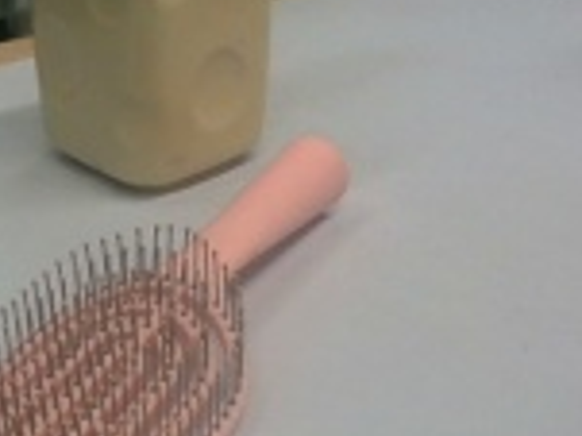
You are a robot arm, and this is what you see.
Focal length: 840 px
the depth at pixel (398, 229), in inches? 13.3
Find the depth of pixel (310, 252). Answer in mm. 317
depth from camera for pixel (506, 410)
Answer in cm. 24.8
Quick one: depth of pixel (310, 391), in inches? 9.8
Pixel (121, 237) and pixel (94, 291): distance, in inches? 2.1
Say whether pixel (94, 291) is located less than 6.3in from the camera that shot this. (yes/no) no
